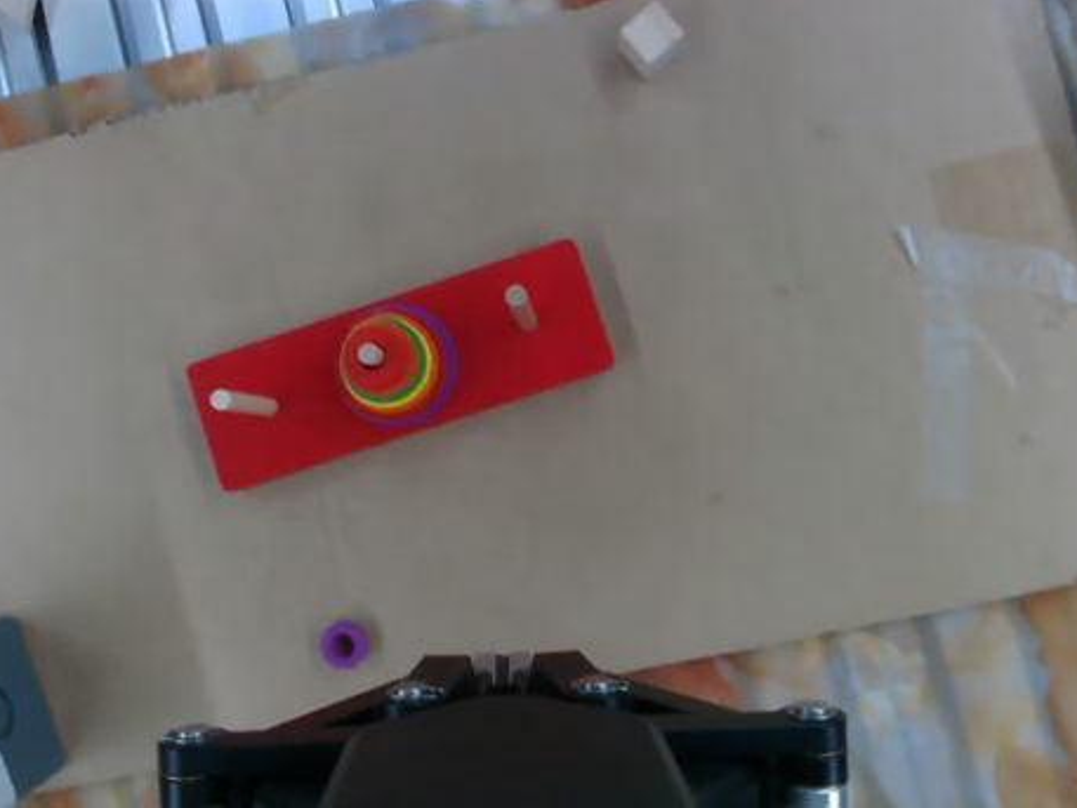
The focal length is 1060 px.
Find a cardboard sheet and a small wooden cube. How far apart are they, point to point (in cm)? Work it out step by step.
Cardboard sheet: at (833, 385), depth ≈ 46.2 cm
Small wooden cube: at (651, 45), depth ≈ 45.6 cm
Difference in the image plane ≈ 16.5 cm
Depth difference = 46.2 − 45.6 = 0.6 cm
Distance = √(difference in the image plane² + depth difference²) = √(16.5² + 0.6²) = 16.5 cm
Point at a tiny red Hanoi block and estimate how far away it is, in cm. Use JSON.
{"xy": [378, 352], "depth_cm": 40.4}
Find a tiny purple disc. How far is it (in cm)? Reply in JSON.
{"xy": [345, 644], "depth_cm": 47.3}
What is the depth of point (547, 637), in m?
0.47
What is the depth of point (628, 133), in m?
0.47
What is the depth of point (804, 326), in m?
0.46
